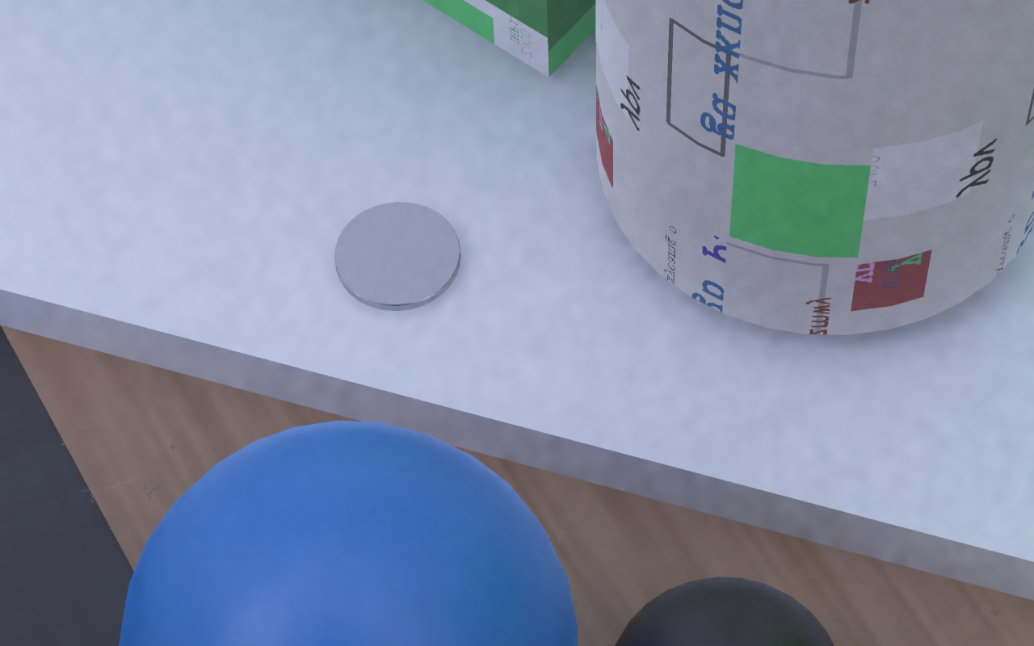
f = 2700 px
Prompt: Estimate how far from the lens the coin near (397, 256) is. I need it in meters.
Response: 0.494m

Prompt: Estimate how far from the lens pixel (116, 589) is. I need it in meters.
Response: 0.476m

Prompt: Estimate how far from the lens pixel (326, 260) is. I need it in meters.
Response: 0.496m

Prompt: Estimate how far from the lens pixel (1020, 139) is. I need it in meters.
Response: 0.447m

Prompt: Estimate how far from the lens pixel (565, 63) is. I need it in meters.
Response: 0.519m

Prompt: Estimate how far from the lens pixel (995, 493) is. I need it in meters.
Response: 0.466m

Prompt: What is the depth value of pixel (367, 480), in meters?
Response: 0.405m

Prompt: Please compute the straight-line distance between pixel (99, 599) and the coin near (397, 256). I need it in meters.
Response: 0.082m

